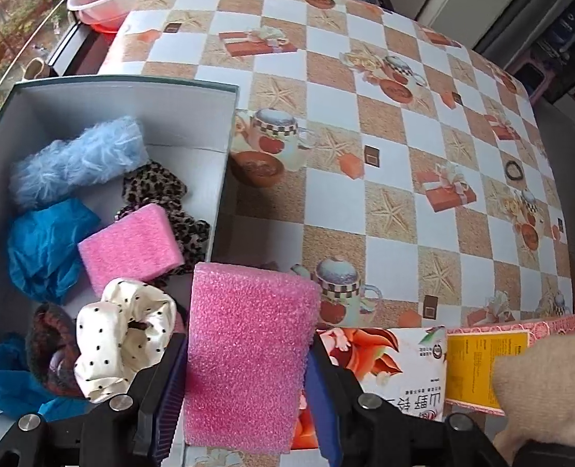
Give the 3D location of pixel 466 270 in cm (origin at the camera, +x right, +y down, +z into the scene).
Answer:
(21.6, 3.9, 33.6)

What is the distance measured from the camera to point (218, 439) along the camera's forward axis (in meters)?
0.10

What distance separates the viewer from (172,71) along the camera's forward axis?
324mm

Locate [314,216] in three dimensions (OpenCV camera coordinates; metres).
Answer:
(0.026, -0.016, 0.308)

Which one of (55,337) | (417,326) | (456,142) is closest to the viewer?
(55,337)

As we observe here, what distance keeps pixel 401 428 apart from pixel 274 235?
23.6 cm

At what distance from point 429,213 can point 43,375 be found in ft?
1.32

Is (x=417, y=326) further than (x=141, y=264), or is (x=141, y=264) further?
(x=417, y=326)

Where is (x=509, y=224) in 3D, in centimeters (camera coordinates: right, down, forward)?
(32.7, -2.2, 38.3)

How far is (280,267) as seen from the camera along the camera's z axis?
28.5 centimetres

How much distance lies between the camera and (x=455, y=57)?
1.534 ft

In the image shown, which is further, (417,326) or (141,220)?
(417,326)

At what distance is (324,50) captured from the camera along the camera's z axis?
38.9cm

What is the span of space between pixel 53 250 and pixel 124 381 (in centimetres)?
12.0

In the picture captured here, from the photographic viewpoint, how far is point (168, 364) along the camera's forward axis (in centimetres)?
8.7

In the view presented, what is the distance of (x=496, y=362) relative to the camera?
21.0cm

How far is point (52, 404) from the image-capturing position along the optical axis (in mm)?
150

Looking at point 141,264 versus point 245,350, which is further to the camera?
point 141,264

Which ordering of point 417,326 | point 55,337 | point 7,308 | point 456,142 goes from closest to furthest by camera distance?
point 55,337 → point 7,308 → point 417,326 → point 456,142

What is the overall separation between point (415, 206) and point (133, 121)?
30.2cm

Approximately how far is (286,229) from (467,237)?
0.767ft

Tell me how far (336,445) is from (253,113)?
326mm

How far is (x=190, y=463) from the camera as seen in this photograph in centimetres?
21.1
